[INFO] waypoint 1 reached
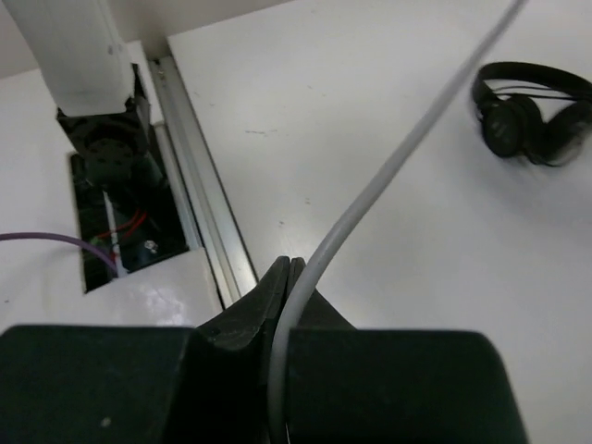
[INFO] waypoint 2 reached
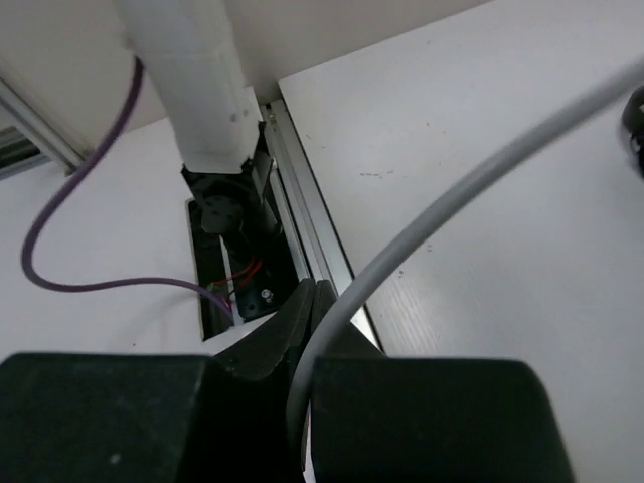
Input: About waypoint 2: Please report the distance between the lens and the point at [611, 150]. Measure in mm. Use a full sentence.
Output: Looking through the camera, the point at [611, 150] is about 432mm away.
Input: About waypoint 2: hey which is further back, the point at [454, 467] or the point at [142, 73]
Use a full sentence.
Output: Of the point at [454, 467] and the point at [142, 73], the one farther from the camera is the point at [142, 73].
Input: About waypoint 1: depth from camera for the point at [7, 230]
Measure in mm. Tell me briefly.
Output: Measured from the camera, the point at [7, 230] is 411mm away.
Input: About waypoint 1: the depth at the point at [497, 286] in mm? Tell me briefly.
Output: The point at [497, 286] appears at a camera distance of 355mm.
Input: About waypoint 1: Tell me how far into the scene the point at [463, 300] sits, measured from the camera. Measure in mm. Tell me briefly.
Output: Measured from the camera, the point at [463, 300] is 350mm away.
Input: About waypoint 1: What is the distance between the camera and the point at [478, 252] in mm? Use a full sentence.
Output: Looking through the camera, the point at [478, 252] is about 375mm away.
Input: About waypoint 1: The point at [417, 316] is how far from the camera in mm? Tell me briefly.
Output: Measured from the camera, the point at [417, 316] is 344mm away.
